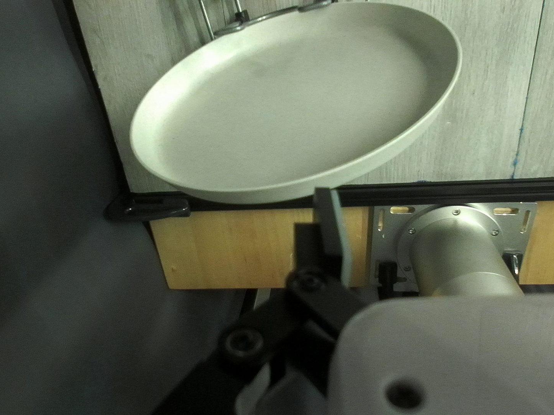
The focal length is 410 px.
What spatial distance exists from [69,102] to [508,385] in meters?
0.506

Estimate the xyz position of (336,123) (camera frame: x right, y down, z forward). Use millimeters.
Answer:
(44, -62, 304)

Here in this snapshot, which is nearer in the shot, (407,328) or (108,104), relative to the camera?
(407,328)

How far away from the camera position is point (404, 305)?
7.9 cm

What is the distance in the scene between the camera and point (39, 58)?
433 mm

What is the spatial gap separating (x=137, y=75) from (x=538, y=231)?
0.506 metres

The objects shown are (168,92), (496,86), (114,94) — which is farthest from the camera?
(114,94)

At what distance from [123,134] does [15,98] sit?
125mm

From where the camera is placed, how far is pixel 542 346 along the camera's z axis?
7.0 centimetres

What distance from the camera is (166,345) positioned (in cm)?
60.1

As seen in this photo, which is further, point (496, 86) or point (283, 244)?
point (283, 244)

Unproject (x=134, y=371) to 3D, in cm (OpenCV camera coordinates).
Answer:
(-17.8, 20.5, 52.2)

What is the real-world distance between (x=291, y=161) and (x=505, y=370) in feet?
0.735

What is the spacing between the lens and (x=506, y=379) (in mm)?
66

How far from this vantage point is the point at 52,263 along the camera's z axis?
1.383 ft

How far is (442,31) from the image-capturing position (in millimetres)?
309

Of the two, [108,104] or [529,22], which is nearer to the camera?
[529,22]

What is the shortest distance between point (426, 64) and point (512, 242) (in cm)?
29.6

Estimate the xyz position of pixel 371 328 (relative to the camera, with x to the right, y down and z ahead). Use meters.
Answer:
(0.017, 0.022, 0.076)

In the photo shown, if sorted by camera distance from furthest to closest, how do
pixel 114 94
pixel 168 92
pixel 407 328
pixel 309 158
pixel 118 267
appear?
pixel 118 267, pixel 114 94, pixel 168 92, pixel 309 158, pixel 407 328

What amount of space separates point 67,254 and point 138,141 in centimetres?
20.5

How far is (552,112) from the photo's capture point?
1.408 ft

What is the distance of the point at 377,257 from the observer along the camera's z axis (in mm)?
534
